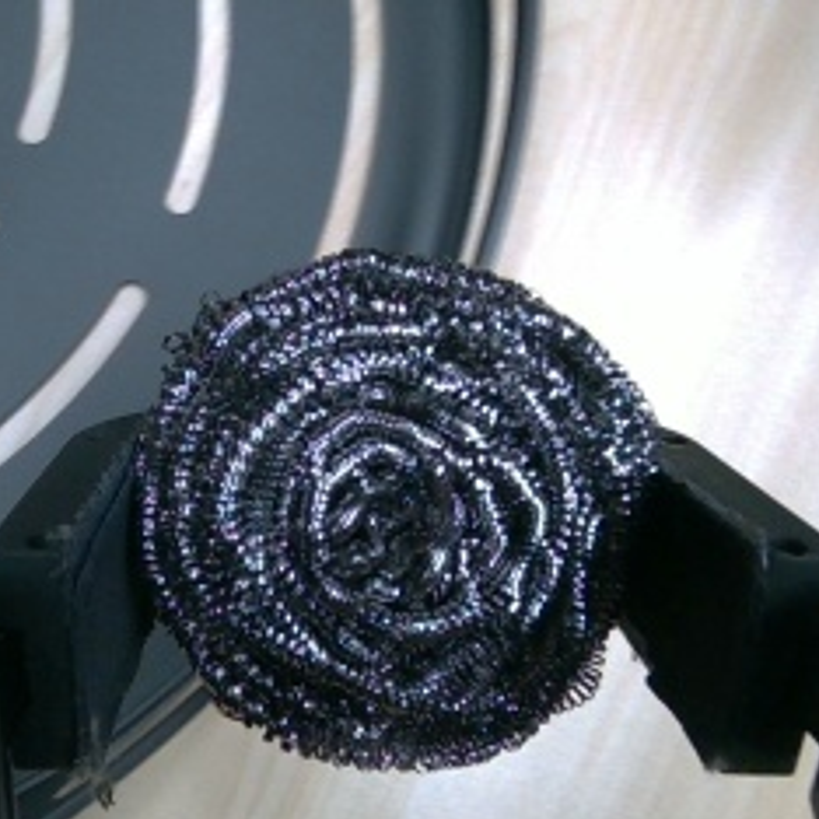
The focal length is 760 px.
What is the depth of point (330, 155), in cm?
19.7
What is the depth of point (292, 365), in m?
0.079
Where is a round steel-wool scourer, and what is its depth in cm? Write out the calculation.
Pixel: (397, 442)
Edge pixels: (319, 758), (446, 263)
Size in the image = √((446 − 319)² + (758 − 263)²) = 511 px
Real size ≈ 5.5 cm
Distance = focal length × real size ÷ size in the image = 760 × 5.5 ÷ 511 = 8.2 cm
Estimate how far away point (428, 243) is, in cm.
19.6
